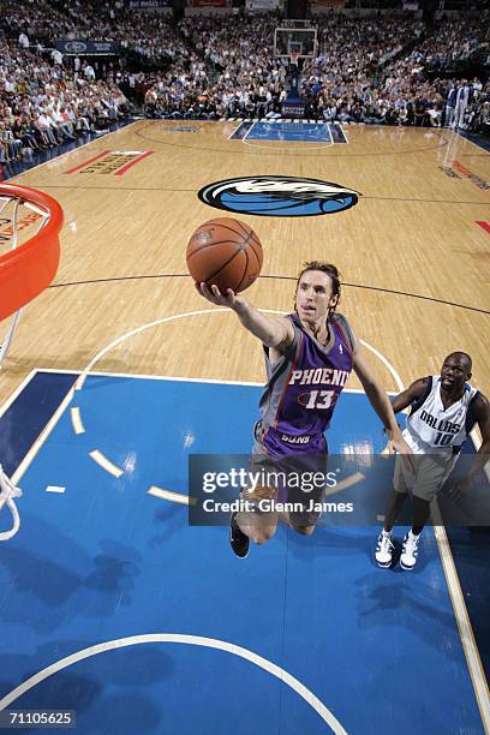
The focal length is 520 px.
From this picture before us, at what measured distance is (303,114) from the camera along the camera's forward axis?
23.1 metres

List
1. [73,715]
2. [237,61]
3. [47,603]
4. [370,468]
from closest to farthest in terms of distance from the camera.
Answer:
[73,715]
[47,603]
[370,468]
[237,61]

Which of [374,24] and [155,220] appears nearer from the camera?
[155,220]

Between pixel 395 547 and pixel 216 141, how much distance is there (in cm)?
1675

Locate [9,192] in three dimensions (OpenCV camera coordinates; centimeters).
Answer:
(-161, -119, 352)

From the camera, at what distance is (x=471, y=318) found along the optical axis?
661 cm

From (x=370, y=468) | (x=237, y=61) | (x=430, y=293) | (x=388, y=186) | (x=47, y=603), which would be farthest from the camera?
(x=237, y=61)

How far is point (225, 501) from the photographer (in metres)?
4.05

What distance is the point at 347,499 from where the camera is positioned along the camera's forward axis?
4.01 meters

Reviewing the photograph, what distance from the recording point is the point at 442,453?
316 centimetres

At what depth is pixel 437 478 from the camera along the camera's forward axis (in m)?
3.18

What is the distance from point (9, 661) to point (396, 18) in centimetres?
3809

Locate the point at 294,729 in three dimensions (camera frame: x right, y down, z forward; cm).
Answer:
(25, 183, 260)

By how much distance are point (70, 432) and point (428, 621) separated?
3.16 m

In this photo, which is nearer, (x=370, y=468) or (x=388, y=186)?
(x=370, y=468)

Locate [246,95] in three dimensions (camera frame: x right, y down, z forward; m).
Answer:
(0.08, -12.32, 23.33)

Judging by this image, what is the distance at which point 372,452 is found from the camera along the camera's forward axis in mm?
4438

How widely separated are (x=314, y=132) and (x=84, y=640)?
794 inches

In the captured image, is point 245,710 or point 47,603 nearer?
point 245,710

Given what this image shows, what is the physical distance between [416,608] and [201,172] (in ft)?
41.2

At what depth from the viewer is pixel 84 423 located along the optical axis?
468cm

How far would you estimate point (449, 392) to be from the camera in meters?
3.05

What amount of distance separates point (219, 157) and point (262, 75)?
41.9 feet
